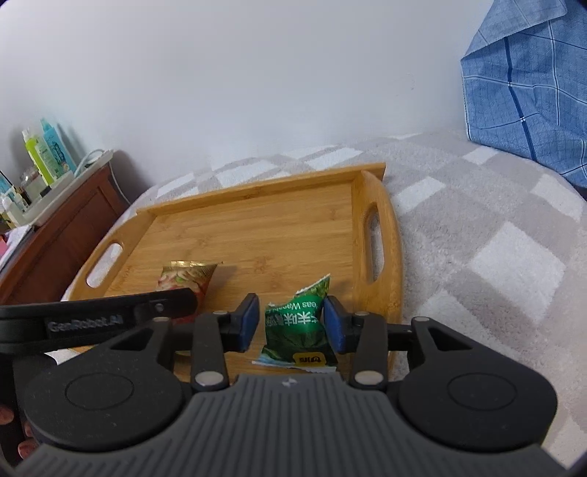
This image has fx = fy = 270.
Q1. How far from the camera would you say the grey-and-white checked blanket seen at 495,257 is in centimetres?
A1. 18.7 centimeters

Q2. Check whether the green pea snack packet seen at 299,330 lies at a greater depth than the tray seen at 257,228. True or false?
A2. False

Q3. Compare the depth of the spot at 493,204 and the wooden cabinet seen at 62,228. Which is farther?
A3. The wooden cabinet seen at 62,228

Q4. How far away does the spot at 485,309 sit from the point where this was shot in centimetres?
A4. 15.8 centimeters

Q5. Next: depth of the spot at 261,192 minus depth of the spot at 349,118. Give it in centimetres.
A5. -14.3 centimeters

